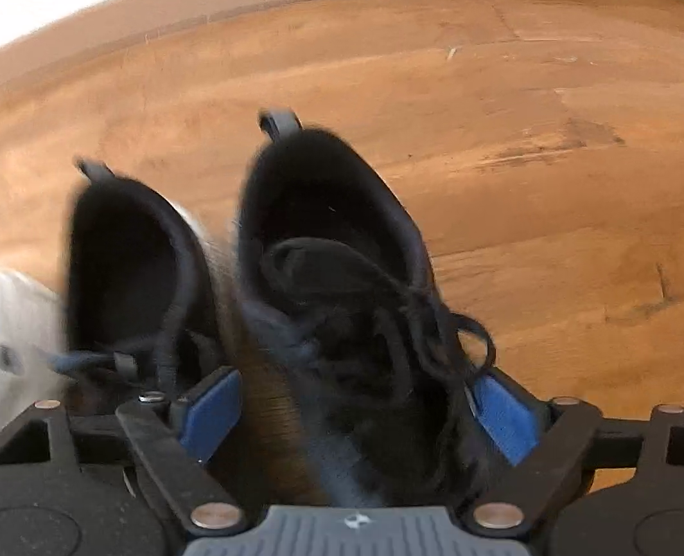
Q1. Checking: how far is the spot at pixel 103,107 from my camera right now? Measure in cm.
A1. Roughly 34.5 cm

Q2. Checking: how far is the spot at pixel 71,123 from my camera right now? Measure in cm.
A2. Roughly 34.3 cm

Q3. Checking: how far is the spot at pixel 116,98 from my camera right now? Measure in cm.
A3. Roughly 34.8 cm

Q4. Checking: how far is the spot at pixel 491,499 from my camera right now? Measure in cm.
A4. Roughly 6.3 cm

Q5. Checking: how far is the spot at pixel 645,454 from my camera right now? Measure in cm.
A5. Roughly 6.8 cm

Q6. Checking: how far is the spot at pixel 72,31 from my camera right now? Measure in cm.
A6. Roughly 38.2 cm

